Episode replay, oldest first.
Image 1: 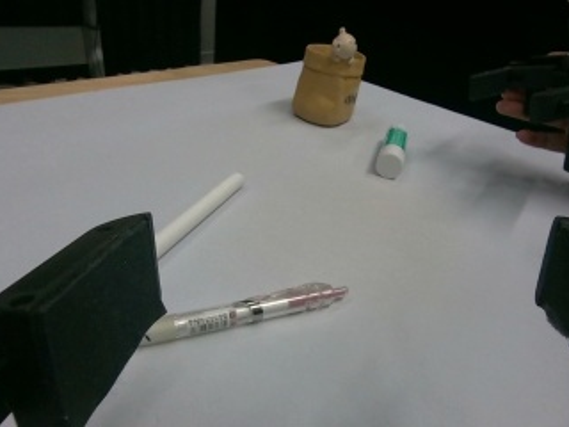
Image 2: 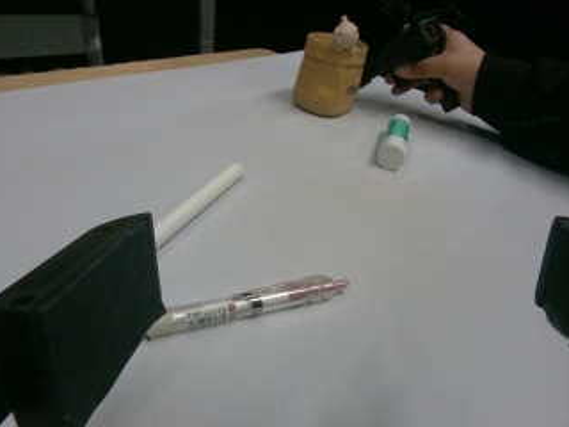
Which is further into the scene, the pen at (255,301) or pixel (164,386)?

the pen at (255,301)

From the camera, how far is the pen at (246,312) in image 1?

20.1 cm

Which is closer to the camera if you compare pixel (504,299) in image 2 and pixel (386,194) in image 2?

pixel (504,299) in image 2

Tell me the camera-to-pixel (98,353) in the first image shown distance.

6.9 cm

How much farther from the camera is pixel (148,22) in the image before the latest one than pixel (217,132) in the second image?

178.3 cm

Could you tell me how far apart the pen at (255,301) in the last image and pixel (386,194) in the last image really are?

17.2 cm

